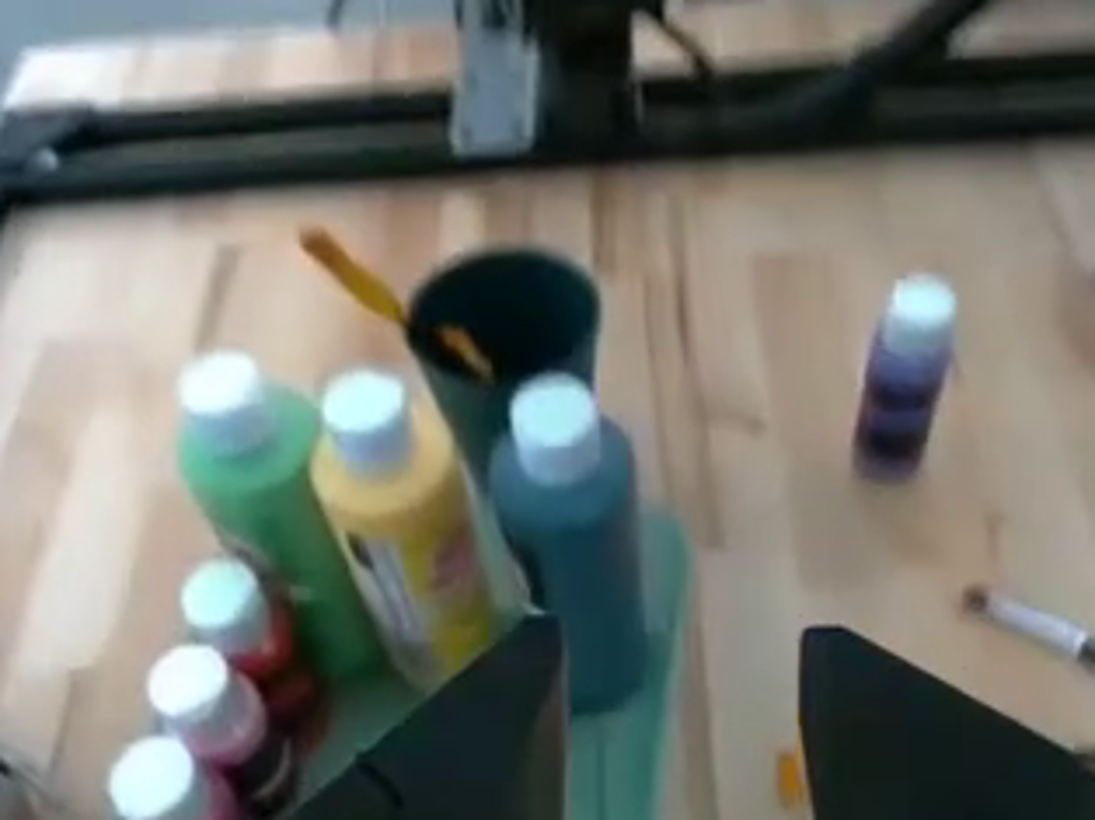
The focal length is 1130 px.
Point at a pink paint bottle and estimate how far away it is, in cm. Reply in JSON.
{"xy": [172, 797], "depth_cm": 35.1}
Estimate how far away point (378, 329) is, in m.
0.614
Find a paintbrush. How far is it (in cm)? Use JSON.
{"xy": [374, 287], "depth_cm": 50.1}
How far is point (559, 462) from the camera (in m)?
0.349
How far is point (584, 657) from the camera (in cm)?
43.2
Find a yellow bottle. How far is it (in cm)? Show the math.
Pixel: (381, 465)
Edges: (343, 549), (469, 498)
Size in pixels = sqrt((469 - 343)**2 + (549 - 498)**2) = 136 px
Actual size ~ 4.6 cm
Depth = focal length * actual size / size in pixels = 1130 * 4.6 / 136 = 38.2 cm
